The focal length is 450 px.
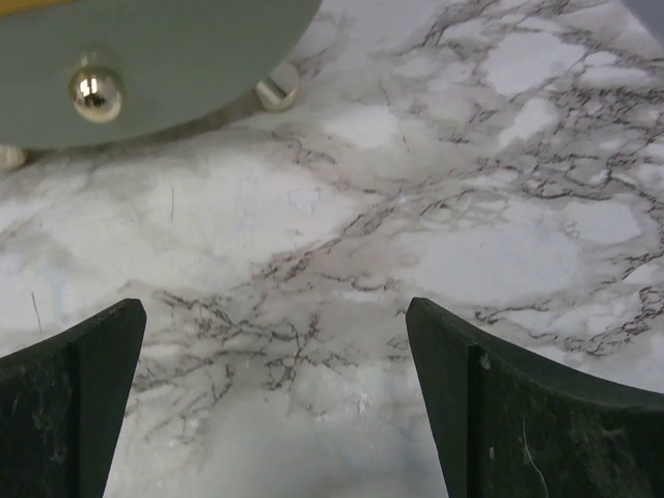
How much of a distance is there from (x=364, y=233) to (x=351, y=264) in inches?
0.67

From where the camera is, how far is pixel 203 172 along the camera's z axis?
235 mm

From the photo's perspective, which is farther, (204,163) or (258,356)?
(204,163)

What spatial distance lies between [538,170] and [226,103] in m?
0.158

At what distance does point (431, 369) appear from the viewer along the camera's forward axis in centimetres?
13.0

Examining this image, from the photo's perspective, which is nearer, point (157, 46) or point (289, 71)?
point (157, 46)

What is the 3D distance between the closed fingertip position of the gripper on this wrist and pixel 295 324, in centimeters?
5.4

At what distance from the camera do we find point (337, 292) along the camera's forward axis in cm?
20.6

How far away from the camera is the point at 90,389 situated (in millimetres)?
105

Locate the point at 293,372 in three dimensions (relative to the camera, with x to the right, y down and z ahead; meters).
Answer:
(-0.017, 0.053, 0.191)

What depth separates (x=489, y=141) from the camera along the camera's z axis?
240 mm

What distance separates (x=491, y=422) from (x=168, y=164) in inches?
8.08

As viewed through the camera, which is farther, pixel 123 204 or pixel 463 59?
pixel 463 59

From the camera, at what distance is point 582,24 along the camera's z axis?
274 millimetres

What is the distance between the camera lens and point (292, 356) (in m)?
0.194

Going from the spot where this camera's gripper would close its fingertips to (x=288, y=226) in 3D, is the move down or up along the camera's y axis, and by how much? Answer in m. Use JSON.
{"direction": "up", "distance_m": 0.030}

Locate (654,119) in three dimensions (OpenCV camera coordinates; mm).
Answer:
(164, -66, 243)

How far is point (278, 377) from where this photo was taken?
0.190 m

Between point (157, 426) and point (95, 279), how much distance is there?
7.8 cm

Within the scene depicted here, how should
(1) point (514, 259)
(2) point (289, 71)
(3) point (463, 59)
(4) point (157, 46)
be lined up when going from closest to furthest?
(4) point (157, 46)
(1) point (514, 259)
(2) point (289, 71)
(3) point (463, 59)

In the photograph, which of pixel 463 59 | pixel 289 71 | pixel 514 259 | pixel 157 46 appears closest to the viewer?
pixel 157 46

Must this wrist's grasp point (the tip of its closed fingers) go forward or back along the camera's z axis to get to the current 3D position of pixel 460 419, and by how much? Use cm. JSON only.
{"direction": "back", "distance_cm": 4.0}

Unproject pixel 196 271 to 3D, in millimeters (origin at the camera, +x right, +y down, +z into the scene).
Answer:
(-65, 11, 211)

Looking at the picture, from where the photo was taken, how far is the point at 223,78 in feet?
0.666

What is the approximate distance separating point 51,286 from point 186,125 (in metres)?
0.112

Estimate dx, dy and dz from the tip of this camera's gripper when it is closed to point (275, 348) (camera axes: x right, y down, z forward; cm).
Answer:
(-0.5, 2.4, 4.8)
